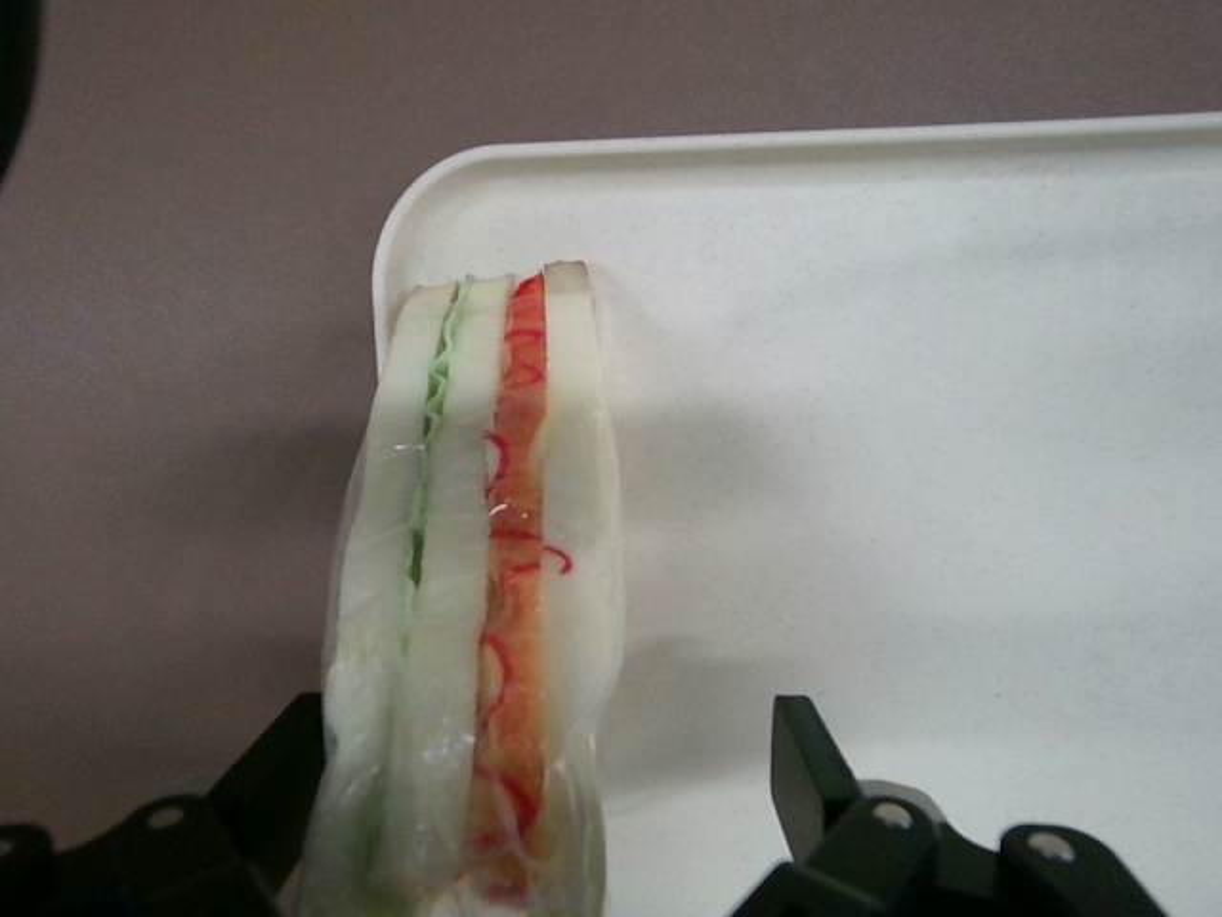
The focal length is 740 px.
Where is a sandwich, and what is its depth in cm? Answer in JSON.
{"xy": [478, 610], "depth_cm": 13.1}
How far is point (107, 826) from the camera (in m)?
0.235
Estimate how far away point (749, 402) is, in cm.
19.4
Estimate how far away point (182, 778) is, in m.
0.229
